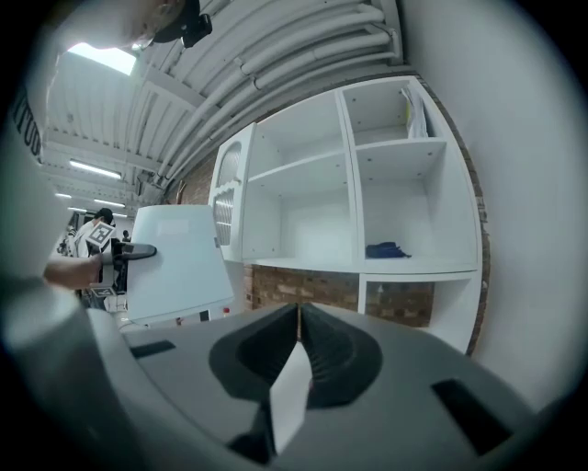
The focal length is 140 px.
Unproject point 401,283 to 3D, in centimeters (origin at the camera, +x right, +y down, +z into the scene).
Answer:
(41.9, 20.0, 46.8)

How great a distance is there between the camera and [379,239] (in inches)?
18.73

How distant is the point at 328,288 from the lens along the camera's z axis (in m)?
0.62

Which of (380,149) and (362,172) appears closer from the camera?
(380,149)

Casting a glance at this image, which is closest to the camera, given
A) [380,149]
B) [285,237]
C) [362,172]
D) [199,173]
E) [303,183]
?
[380,149]

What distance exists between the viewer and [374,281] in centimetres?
27.8

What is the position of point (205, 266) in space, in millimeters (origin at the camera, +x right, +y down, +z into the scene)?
(-228, 79, 303)

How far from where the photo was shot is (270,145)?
25.45 inches

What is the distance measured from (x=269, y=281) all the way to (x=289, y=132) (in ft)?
2.70

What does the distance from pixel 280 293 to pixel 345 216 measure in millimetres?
543

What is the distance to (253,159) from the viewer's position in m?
0.54

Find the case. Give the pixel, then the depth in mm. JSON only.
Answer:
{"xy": [179, 258], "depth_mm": 273}

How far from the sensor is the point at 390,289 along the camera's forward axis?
0.48 meters

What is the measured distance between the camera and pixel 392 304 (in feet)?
1.54

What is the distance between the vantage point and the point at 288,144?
687 millimetres

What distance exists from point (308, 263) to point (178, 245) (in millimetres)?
340

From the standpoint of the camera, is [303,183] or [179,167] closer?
[303,183]

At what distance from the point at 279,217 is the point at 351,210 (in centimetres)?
43.4
